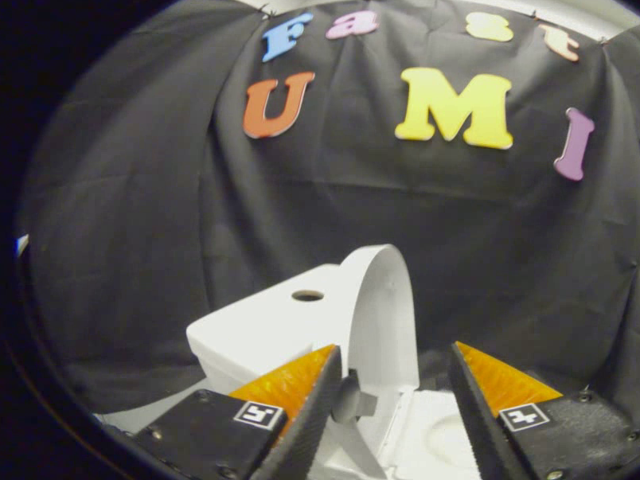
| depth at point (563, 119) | 49.3 centimeters. |
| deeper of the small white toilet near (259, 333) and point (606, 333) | Point (606, 333). |
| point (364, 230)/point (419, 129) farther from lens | Point (364, 230). |
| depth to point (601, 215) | 48.2 centimeters. |
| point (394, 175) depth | 82.9 centimeters. |
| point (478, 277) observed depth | 79.1 centimeters. |
